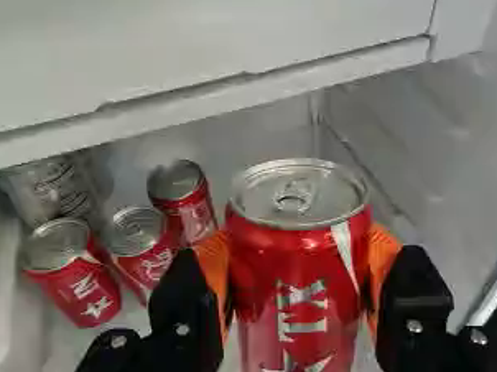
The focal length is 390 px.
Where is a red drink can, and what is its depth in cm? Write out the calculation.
Location: (143, 246)
Edges: (118, 279), (158, 211)
Apparent size = sqrt((158 - 118)^2 + (279 - 211)^2) = 79 px
Physical size: about 6.6 cm
Depth = focal length * physical size / apparent size = 390 * 6.6 / 79 = 32.6 cm
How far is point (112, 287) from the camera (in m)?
0.365
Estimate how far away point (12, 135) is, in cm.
19.7
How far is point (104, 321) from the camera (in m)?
0.373
